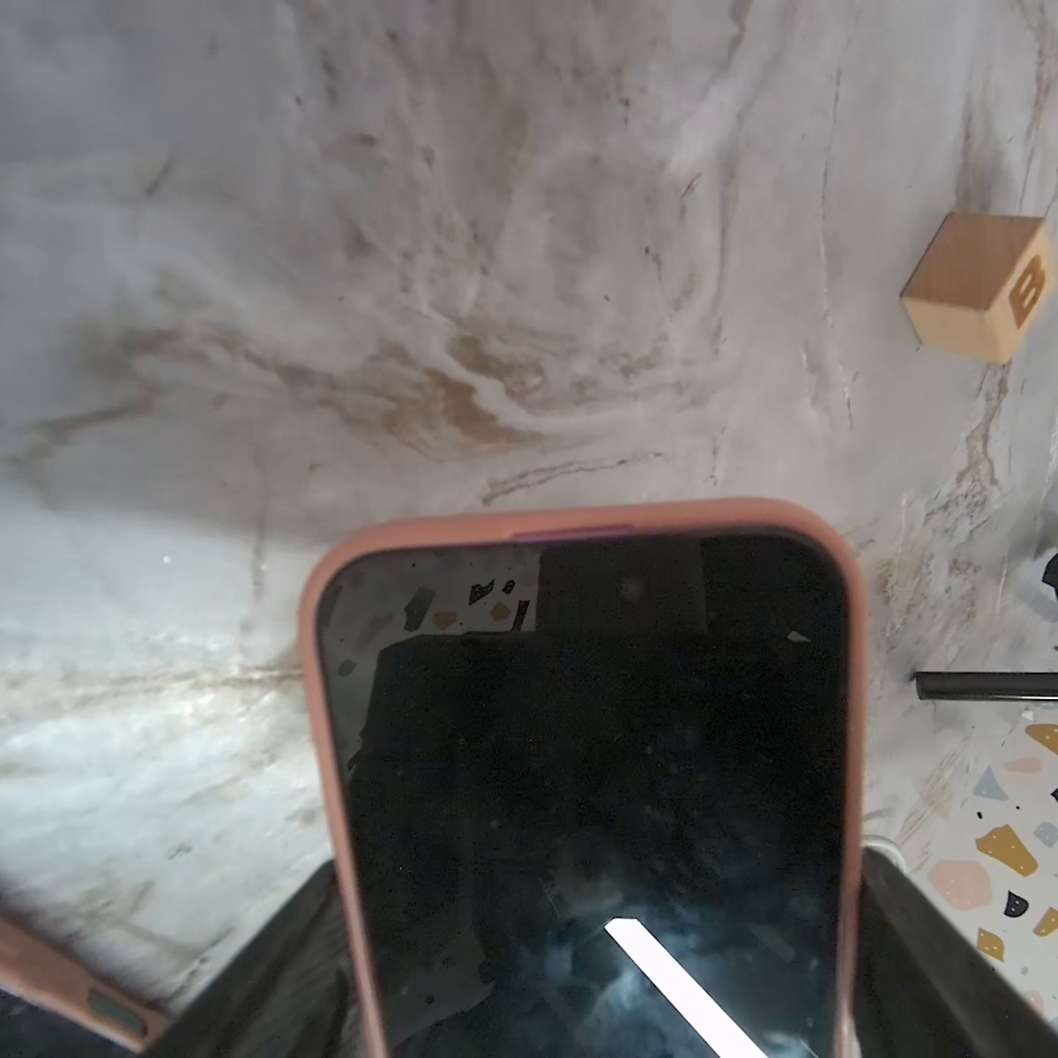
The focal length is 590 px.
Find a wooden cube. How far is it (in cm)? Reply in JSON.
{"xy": [981, 280], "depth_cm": 18.1}
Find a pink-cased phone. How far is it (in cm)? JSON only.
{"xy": [699, 516], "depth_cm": 7.7}
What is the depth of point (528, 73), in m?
0.107
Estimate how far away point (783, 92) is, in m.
0.138
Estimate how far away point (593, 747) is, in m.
0.080
